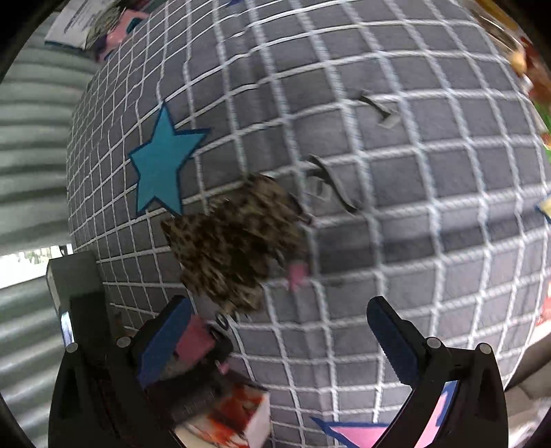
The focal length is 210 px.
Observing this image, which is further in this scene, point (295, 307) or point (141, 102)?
point (141, 102)

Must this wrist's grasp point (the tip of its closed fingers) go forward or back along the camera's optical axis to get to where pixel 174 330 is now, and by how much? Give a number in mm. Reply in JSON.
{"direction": "back", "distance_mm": 45}

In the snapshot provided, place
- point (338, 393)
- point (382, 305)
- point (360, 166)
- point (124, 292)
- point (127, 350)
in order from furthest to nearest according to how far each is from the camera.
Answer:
point (124, 292) > point (338, 393) > point (360, 166) > point (382, 305) > point (127, 350)

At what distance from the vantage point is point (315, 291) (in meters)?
0.149

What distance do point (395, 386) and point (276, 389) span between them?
12.0 centimetres

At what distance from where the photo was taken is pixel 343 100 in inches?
4.73

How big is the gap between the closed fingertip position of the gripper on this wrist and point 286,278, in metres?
0.027

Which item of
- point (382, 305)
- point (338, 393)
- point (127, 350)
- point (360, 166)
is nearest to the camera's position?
point (127, 350)

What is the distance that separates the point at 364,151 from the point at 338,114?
0.031m

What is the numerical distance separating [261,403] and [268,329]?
97 mm

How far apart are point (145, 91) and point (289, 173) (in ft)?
0.740

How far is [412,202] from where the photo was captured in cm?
11.6

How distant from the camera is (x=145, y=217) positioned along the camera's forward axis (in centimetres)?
20.2

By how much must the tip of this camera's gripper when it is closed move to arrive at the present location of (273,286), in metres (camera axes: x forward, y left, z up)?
(0.031, 0.004, -0.003)

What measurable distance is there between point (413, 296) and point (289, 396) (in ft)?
0.526

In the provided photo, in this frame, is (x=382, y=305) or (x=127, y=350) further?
(x=382, y=305)

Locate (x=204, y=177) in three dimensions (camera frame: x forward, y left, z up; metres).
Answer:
(0.167, 0.062, 0.049)

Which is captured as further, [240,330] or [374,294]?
[240,330]

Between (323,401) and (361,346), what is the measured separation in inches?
3.34

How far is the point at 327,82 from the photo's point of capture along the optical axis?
12.1 centimetres

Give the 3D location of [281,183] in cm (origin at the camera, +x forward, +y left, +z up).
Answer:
(14.5, -0.3, 3.6)

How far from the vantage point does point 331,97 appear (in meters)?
0.123

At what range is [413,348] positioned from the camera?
0.197 ft

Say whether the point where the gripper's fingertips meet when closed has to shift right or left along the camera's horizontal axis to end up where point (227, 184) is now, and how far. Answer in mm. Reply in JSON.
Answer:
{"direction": "left", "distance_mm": 40}

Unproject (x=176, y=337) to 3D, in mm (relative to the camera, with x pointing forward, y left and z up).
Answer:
(84, 48, -49)

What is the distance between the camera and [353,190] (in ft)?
0.424

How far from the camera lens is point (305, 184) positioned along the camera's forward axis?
0.140 m
